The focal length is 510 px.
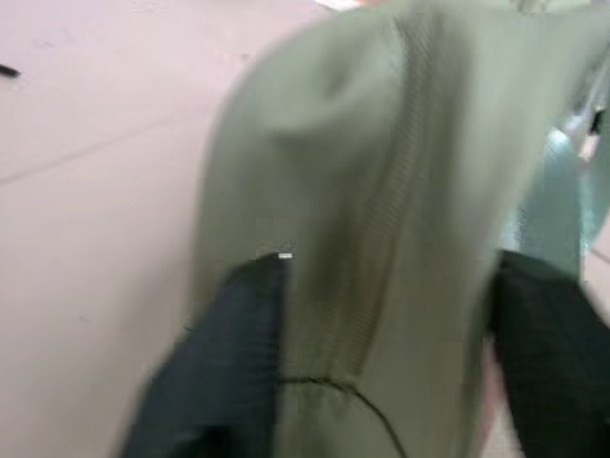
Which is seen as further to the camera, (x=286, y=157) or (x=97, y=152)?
(x=97, y=152)

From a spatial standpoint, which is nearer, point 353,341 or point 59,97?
point 353,341

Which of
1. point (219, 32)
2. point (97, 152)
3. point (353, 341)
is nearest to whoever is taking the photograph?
point (353, 341)

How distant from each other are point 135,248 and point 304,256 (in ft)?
0.507

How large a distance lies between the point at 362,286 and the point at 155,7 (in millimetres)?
490

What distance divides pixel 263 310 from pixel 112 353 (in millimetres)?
137

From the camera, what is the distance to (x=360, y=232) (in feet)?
0.356

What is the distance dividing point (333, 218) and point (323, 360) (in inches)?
1.34

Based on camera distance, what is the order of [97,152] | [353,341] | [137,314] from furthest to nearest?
[97,152] > [137,314] > [353,341]

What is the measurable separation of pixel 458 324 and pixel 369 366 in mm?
27

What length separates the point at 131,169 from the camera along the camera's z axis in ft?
0.964

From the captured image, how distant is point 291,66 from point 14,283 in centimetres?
16.6

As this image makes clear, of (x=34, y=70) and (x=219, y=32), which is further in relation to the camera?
(x=219, y=32)

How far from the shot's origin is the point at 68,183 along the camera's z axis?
0.891ft

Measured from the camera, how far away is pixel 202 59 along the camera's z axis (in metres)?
0.434

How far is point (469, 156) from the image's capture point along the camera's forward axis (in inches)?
3.59

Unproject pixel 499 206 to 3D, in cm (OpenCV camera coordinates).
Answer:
(3.5, -0.4, 8.7)

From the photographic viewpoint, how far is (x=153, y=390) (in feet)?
0.237

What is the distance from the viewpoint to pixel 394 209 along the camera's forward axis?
0.335ft

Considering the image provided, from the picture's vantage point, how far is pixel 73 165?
28.5cm

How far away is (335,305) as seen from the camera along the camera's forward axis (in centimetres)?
11.5

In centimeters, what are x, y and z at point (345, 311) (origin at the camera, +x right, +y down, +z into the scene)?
(1.0, 1.9, 11.4)

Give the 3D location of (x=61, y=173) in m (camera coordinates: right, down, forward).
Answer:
(-0.129, -0.030, 0.277)
